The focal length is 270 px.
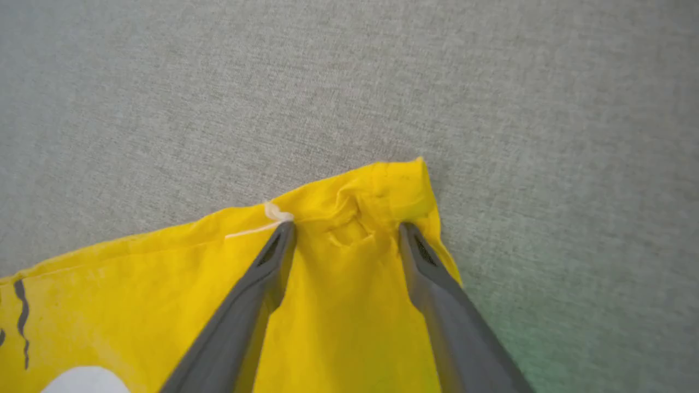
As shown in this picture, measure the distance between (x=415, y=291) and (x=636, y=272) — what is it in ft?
0.24

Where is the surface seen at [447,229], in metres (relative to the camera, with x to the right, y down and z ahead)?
(0.036, 0.012, 0.097)

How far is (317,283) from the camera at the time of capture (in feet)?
0.33

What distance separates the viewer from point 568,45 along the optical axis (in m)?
0.10

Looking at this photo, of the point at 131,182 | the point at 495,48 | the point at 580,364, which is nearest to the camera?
the point at 580,364

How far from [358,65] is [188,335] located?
13.4 cm

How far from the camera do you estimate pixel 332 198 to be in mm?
104

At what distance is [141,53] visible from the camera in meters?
0.15

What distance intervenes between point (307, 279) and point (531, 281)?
7.7cm

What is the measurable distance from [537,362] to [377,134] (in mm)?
96

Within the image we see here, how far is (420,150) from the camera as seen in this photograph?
0.10 meters

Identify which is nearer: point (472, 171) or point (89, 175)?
point (472, 171)

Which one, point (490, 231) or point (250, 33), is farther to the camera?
point (250, 33)

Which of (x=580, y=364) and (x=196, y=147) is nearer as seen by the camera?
(x=580, y=364)

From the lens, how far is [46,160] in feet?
0.51

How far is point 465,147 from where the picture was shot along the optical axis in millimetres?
102

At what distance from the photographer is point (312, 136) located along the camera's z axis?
0.12 metres

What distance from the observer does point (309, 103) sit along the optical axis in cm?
12.0

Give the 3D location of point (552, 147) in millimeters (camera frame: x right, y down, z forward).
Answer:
(74, -17, 95)

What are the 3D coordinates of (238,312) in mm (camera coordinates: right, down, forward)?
(-27, 29, 67)

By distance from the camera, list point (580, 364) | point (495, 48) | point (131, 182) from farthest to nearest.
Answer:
point (131, 182) → point (495, 48) → point (580, 364)

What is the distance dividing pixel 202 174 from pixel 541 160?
0.14 m
